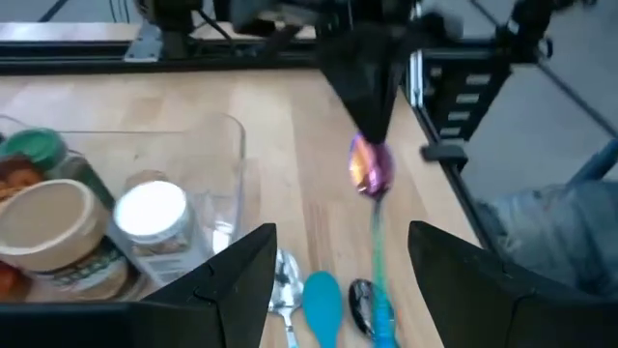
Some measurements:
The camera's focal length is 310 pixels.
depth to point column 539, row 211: 60.6 centimetres.
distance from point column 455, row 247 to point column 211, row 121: 40.8 centimetres.
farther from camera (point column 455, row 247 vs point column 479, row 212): Point column 479, row 212.
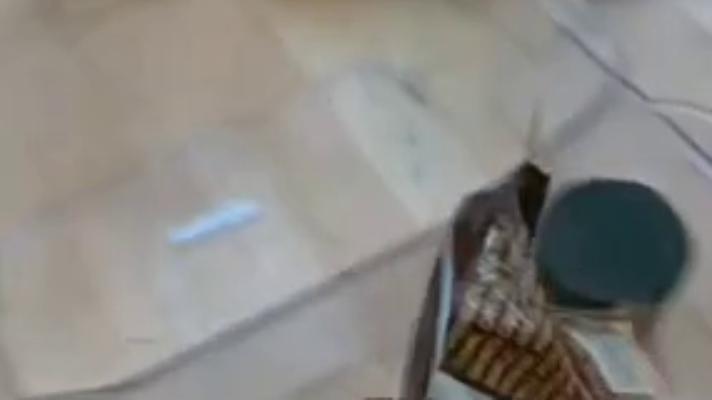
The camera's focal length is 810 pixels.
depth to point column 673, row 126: 38.8 centimetres.
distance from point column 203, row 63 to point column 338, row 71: 7.2 centimetres.
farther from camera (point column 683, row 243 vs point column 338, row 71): Point column 338, row 71.
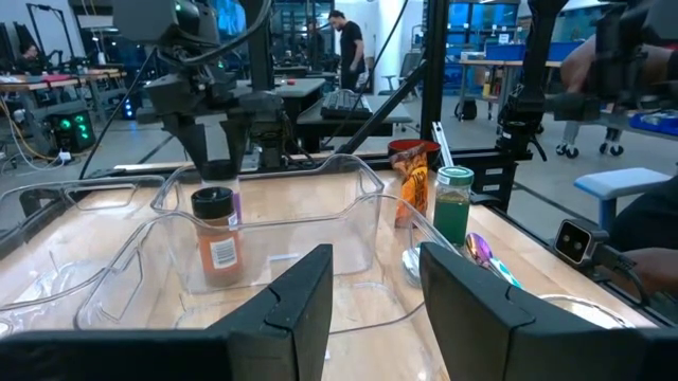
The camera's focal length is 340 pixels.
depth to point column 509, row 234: 50.5 centimetres.
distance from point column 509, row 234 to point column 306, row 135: 69.7 centimetres.
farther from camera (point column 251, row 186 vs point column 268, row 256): Point column 251, row 186.
